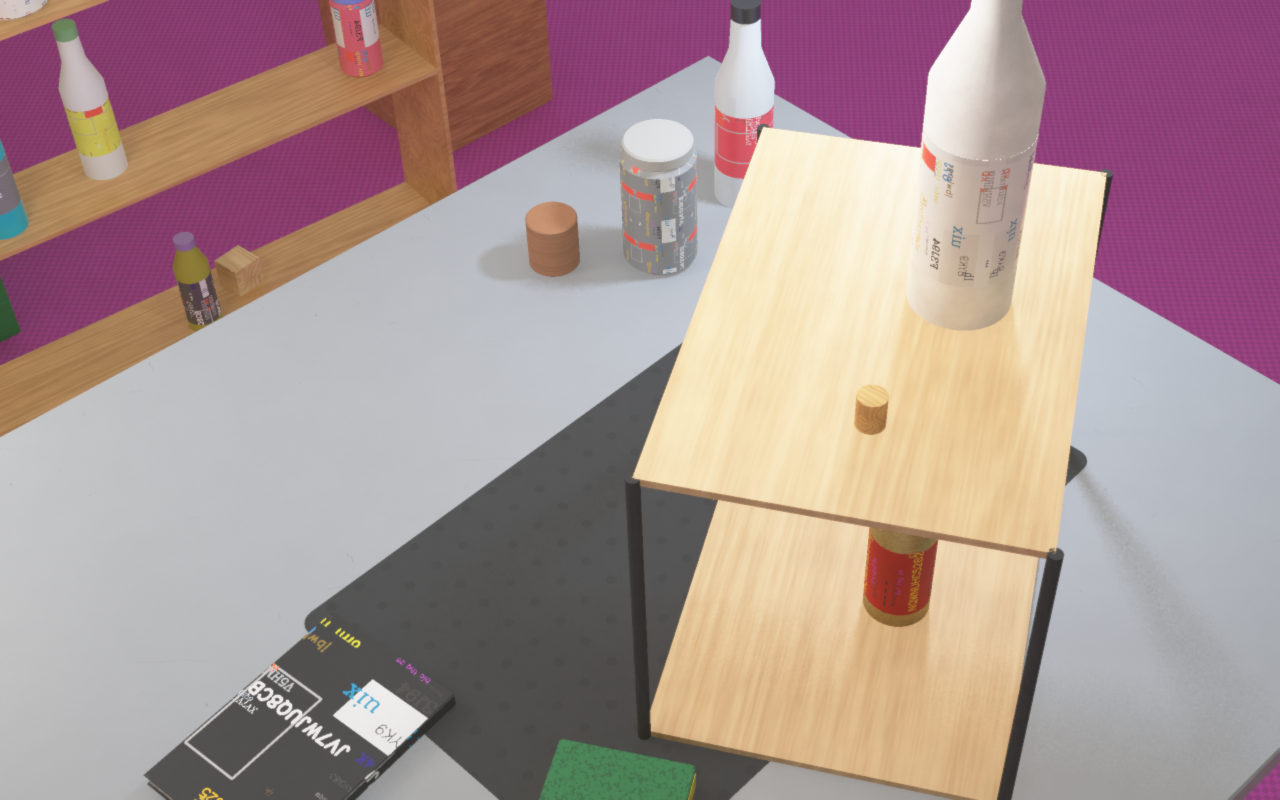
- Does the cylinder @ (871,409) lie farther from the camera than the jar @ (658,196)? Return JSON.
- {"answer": false}
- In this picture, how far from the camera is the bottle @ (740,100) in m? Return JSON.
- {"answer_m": 1.73}
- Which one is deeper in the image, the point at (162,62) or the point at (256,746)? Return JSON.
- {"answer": "point at (162,62)"}
